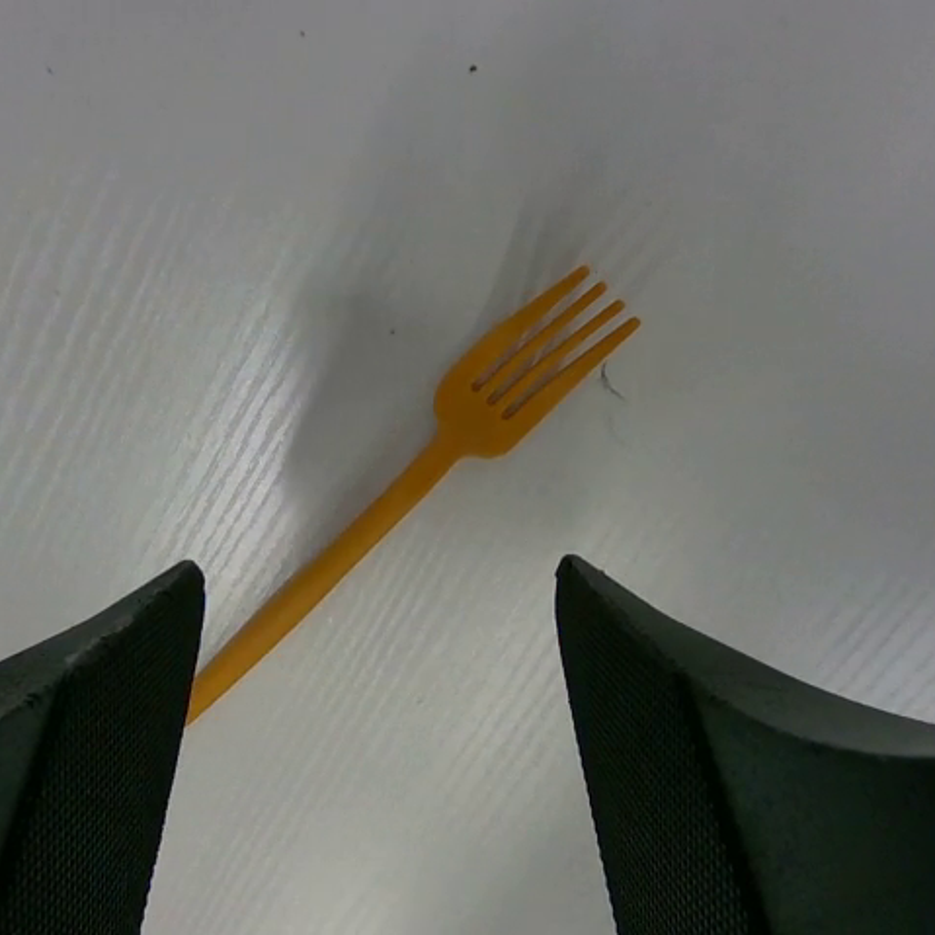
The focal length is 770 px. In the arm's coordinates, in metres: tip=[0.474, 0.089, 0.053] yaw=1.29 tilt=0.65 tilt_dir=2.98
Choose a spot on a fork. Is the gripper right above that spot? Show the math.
Fork: pixel (430, 467)
Spot straight below the gripper: (389, 513)
Error right in the image: about 0.009 m
Error up in the image: about 0.011 m
Image right, in the arm's axes = (cos(yaw), sin(yaw)) = (cos(1.29), sin(1.29)) = (0.277, 0.961)
Image up, in the arm's axes = (-sin(yaw), cos(yaw)) = (-0.961, 0.277)
Move = error right * image right + error up * image up = 0.009 * (0.277, 0.961) + 0.011 * (-0.961, 0.277) = (-0.008, 0.012) m
New position = tip + move = (0.474, 0.089) + (-0.008, 0.012) = (0.466, 0.101) m
Distance to move = sqrt((-0.008)^2 + 0.012^2) = 0.014 m
Lined up (within 0.02 m)? 0.014 < 0.02, so yes
